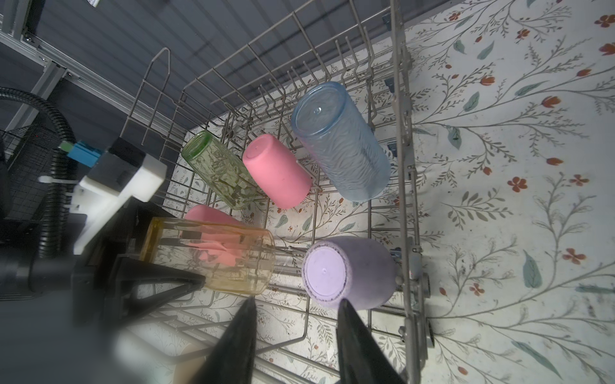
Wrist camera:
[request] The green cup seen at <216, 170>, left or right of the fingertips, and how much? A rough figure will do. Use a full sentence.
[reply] The left-right offset of the green cup seen at <216, 170> with respect to the end effector is 5 in left.
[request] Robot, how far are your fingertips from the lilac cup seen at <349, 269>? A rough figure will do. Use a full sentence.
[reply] Right now, the lilac cup seen at <349, 269> is 4 in from the gripper tips.
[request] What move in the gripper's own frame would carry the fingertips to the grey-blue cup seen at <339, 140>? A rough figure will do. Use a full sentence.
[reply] The end effector reaches the grey-blue cup seen at <339, 140> with its fingertips after moving 2 in right, 1 in up and 6 in forward.
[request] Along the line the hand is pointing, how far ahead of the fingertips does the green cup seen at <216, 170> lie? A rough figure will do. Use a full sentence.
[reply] Looking down the gripper's axis, the fingertips are behind the green cup seen at <216, 170> by 11 in.
